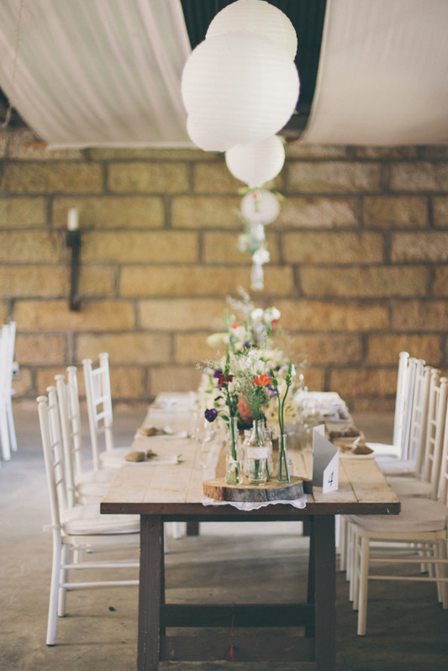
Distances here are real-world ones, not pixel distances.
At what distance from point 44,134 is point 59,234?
0.98 metres

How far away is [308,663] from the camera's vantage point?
296cm

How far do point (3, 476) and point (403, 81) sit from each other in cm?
417

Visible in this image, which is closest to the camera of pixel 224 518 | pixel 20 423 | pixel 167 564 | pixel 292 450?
pixel 224 518

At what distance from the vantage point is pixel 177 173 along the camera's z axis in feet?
24.6

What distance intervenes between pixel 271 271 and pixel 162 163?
1.49 m

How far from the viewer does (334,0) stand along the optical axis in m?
4.98

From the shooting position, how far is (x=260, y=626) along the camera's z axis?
2890mm

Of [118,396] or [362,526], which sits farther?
[118,396]

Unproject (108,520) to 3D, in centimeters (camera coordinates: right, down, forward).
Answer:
(-47, 74, 312)

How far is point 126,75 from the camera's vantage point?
19.8ft

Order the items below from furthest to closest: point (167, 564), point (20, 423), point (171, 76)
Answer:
1. point (20, 423)
2. point (171, 76)
3. point (167, 564)

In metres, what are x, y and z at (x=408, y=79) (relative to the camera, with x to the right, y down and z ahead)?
(1.40, -1.95, 5.79)

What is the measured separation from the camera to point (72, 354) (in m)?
7.69

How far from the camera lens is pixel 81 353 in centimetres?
768

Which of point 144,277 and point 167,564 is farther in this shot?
point 144,277

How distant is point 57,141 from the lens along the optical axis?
740cm

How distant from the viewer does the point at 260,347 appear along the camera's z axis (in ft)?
11.8

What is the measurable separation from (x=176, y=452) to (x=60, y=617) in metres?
0.87

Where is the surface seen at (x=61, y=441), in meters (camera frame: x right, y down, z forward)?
(-0.70, 0.46, 3.37)

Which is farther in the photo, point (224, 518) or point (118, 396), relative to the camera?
point (118, 396)

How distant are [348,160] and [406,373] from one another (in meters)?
3.62

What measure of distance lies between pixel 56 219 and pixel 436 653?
18.9 ft
